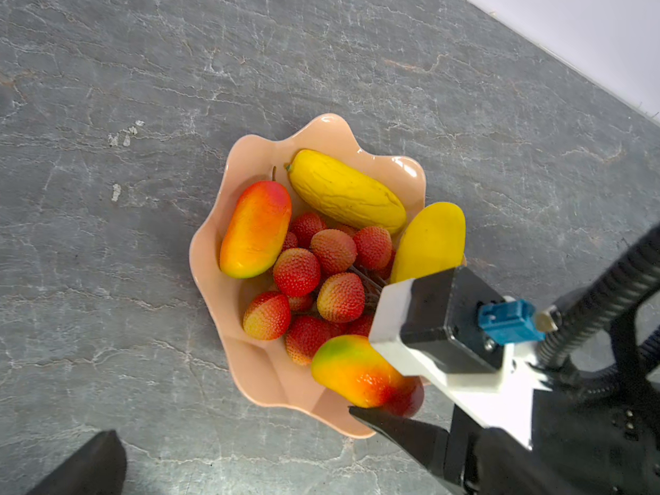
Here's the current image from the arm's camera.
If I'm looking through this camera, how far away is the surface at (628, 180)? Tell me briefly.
Roughly 26.4 inches.

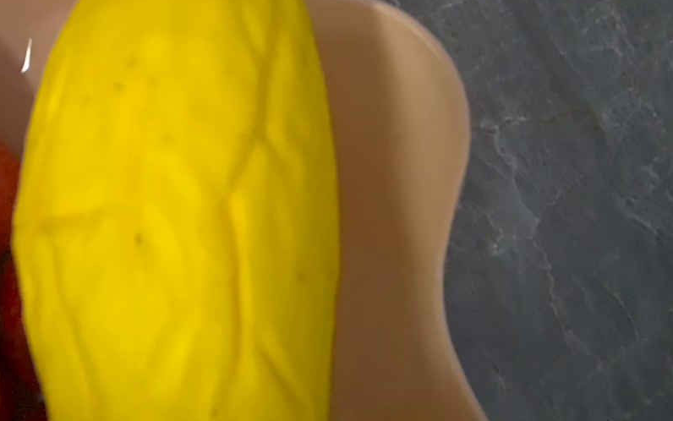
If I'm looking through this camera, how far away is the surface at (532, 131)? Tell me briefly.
Roughly 7.7 inches.

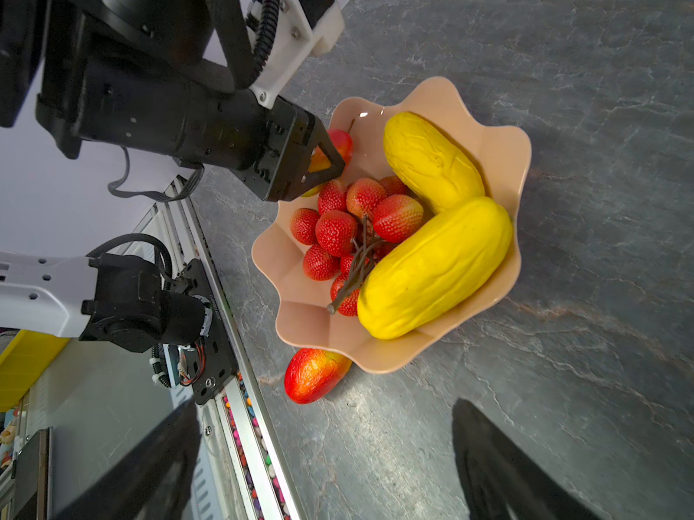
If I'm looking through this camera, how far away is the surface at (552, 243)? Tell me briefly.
Roughly 9.7 inches.

